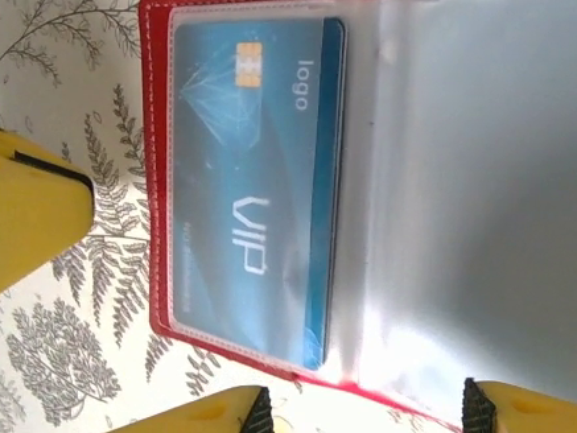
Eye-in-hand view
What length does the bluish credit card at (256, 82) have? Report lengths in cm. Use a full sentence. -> The actual length of the bluish credit card at (256, 82) is close to 8.7 cm.
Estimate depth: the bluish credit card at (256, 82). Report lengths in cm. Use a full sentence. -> Along the camera's viewing axis, the bluish credit card at (256, 82) is 13.0 cm out.
